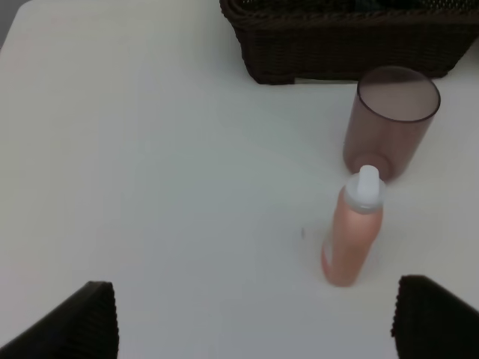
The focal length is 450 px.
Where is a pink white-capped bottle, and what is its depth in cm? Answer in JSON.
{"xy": [352, 239], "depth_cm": 33.4}
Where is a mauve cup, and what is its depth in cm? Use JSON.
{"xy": [391, 119], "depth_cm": 37.5}
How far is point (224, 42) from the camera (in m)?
0.58
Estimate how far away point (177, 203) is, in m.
0.44
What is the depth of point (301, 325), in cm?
37.4
